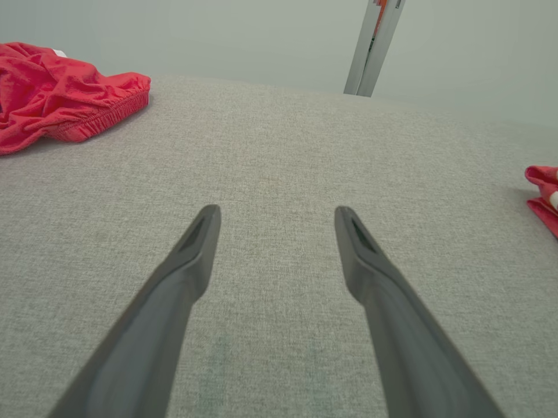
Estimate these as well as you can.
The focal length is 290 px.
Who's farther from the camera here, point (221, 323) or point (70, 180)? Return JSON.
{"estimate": "point (70, 180)"}

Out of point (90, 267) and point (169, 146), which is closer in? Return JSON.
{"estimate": "point (90, 267)"}

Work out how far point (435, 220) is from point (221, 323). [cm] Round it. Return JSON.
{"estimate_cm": 18}

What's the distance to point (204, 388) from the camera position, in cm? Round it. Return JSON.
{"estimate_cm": 14}

